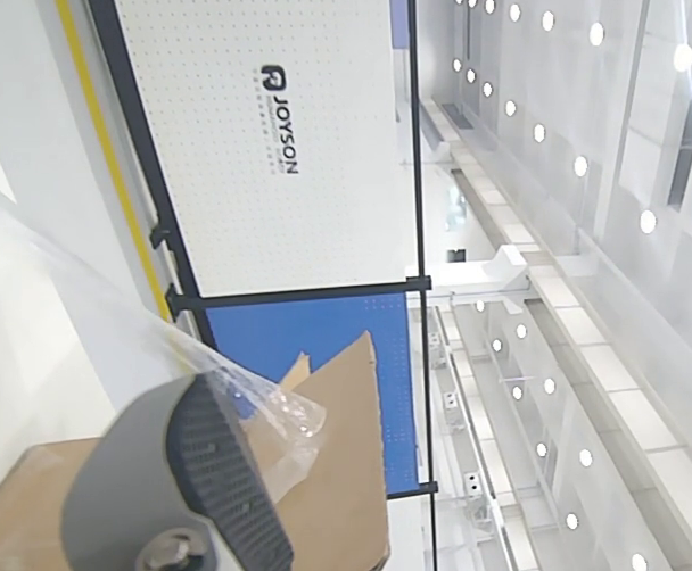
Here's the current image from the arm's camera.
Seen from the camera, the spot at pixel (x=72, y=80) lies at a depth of 209 cm.
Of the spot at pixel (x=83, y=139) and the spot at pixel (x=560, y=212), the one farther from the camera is the spot at pixel (x=560, y=212).
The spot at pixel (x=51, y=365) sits 49 cm from the camera.
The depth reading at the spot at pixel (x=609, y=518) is 785 cm.
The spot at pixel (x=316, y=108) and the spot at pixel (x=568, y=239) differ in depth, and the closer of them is the spot at pixel (x=316, y=108).
